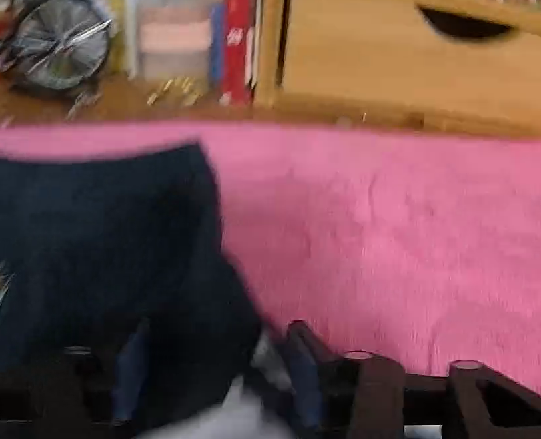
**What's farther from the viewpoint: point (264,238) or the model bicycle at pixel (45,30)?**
Looks like the model bicycle at pixel (45,30).

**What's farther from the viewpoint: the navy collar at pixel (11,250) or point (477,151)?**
Looks like point (477,151).

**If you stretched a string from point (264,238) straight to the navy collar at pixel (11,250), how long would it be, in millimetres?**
That's roughly 102 mm.

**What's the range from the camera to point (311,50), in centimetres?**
28.0 cm.

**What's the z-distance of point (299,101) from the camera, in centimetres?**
30.0 cm or so.

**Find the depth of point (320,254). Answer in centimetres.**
That's 20.5 cm.

